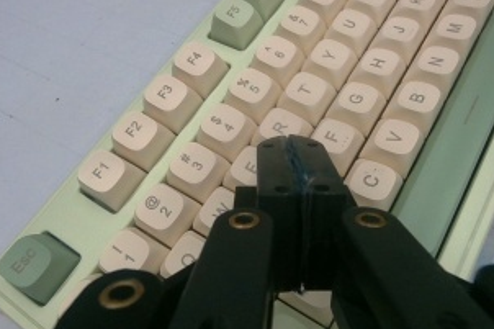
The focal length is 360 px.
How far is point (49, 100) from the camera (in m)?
0.20
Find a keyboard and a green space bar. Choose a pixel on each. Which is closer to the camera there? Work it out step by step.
Keyboard: pixel (399, 76), depth ≈ 13.7 cm
Green space bar: pixel (440, 177), depth ≈ 11.5 cm
Comparison: 11.5 < 13.7
Closer to the camera: green space bar
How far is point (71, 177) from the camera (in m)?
0.14
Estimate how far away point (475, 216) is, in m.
0.12
